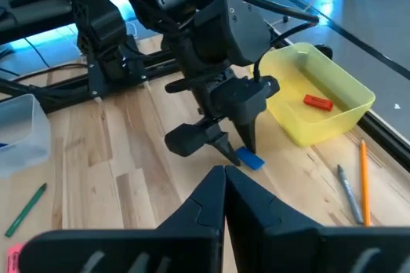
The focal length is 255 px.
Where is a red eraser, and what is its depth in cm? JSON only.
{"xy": [319, 102], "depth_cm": 46.1}
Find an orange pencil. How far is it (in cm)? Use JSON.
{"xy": [363, 179], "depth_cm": 36.4}
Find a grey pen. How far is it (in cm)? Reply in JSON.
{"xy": [348, 192], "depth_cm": 35.5}
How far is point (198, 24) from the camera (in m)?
0.305
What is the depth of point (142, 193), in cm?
39.3
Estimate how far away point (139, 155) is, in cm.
44.2
